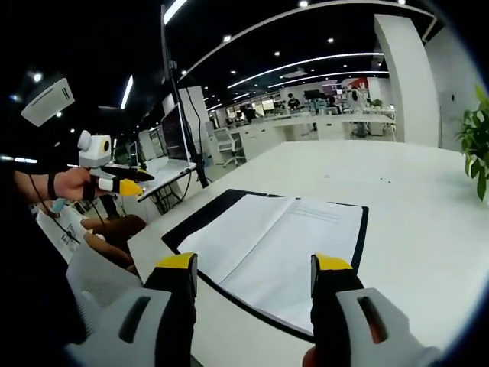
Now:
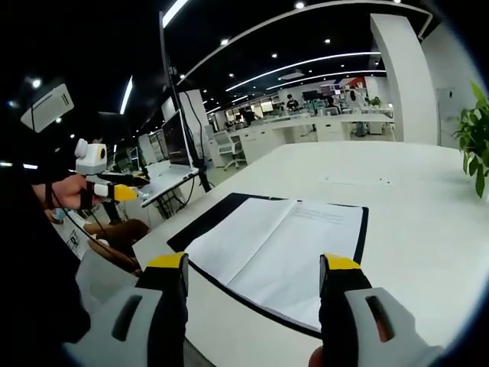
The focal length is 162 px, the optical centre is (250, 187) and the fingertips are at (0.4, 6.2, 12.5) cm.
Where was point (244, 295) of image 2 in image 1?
[236, 295]
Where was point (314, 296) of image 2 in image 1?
[307, 297]
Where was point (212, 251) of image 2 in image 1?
[208, 248]
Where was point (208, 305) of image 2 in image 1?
[202, 305]
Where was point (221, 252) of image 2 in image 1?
[216, 249]
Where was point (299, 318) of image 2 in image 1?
[291, 321]
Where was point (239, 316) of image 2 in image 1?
[233, 318]
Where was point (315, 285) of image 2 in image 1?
[311, 286]
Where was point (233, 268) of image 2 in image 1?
[227, 266]
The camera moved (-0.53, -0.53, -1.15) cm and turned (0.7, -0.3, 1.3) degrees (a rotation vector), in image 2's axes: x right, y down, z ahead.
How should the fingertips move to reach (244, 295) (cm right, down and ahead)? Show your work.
Same point in image 1: (236, 295)
Lens distortion: too large to triangulate
Depth by eye ≈ 22.5 cm
Right of the camera ≈ -1.1 cm
Down from the camera ≈ 17.9 cm
Offset = (right, down, depth) − fingertips = (-1.1, 17.9, 22.5) − (0.4, 6.2, 12.5) = (-1.5, 11.7, 10.0) cm
Between the fingers? no
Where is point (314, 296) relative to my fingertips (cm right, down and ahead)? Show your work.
Same point in image 1: (307, 297)
Lens distortion: too large to triangulate
Depth by eye ≈ 18.6 cm
Right of the camera ≈ 9.3 cm
Down from the camera ≈ 16.1 cm
Offset = (right, down, depth) − fingertips = (9.3, 16.1, 18.6) − (0.4, 6.2, 12.5) = (8.9, 9.9, 6.1) cm
Between the fingers? no
